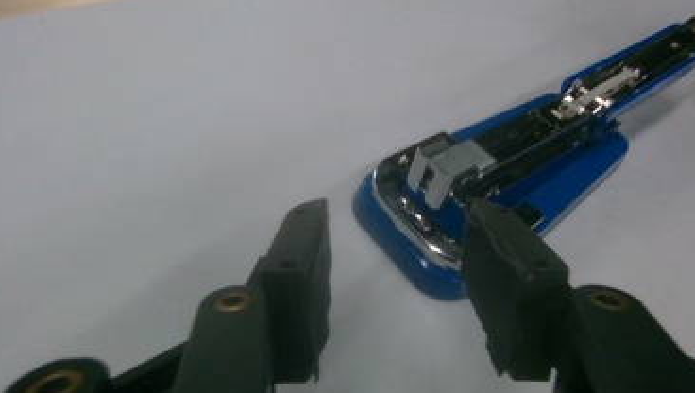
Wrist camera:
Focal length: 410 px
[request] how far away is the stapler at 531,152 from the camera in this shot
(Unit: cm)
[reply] Close to 14.8 centimetres.
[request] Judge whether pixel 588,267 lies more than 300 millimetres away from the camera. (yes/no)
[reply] no
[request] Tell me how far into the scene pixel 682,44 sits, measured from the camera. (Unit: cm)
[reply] Around 20.3 centimetres.
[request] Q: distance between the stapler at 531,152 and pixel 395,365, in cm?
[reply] 8.9 centimetres or so.
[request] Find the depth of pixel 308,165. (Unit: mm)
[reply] Depth: 168 millimetres.
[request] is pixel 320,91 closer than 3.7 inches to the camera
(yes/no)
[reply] no
